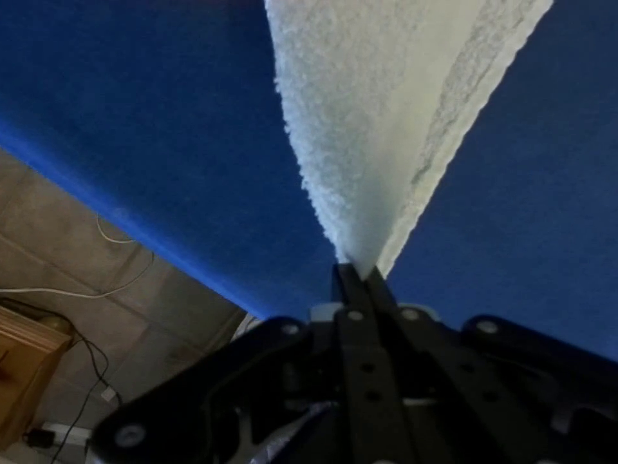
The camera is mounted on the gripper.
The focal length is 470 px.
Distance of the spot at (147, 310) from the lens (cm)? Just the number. 122.7
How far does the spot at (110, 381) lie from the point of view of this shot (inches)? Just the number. 51.6
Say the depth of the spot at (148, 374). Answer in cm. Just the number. 131.4
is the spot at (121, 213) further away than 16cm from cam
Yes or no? Yes.
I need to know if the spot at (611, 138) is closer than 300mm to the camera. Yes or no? Yes.
